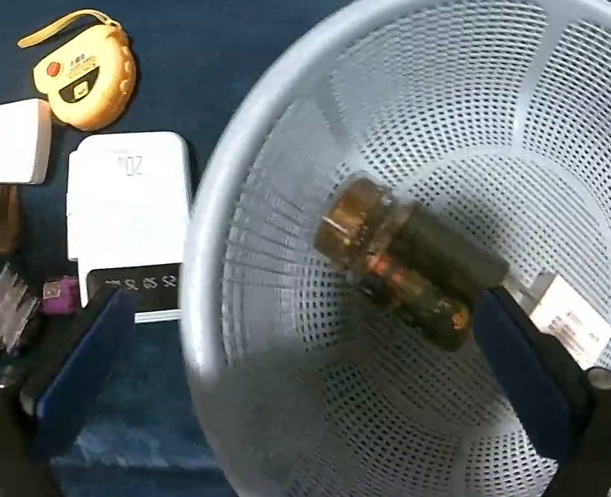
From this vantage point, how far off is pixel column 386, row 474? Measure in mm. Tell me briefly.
Approximately 168 millimetres.
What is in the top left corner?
It is a rounded yellow-orange gadget with a red button and a wrist strap.
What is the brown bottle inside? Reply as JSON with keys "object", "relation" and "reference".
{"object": "brown bottle", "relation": "in", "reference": "grey plastic basket"}
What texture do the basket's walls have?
They are perforated with many small holes in a grid-like pattern.
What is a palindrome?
A palindrome is a word or phrase that reads the same forwards and backwards.
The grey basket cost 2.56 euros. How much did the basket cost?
2.56 euros
